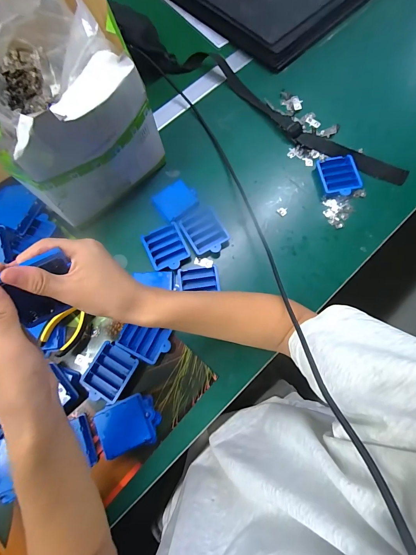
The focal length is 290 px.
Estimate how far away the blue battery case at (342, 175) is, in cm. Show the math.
Edge pixels: (333, 157), (345, 195)
True size ≈ 7.3 cm
Size in pixels = √((345 - 333)² + (195 - 157)²) = 40 px
Distance from the camera = focal length · true size / size in pixels = 290 · 7.3 / 40 = 52.9 cm
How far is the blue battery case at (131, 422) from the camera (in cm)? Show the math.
Edge pixels: (98, 436), (159, 413)
True size ≈ 9.3 cm
Size in pixels = √((159 - 98)² + (436 - 413)²) = 65 px
Distance from the camera = focal length · true size / size in pixels = 290 · 9.3 / 65 = 41.5 cm
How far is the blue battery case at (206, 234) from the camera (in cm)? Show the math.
Edge pixels: (190, 211), (218, 253)
True size ≈ 8.8 cm
Size in pixels = √((218 - 190)² + (253 - 211)²) = 50 px
Distance from the camera = focal length · true size / size in pixels = 290 · 8.8 / 50 = 51.0 cm
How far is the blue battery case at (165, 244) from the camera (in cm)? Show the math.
Edge pixels: (157, 229), (176, 269)
True size ≈ 7.6 cm
Size in pixels = √((176 - 157)² + (269 - 229)²) = 44 px
Distance from the camera = focal length · true size / size in pixels = 290 · 7.6 / 44 = 50.1 cm
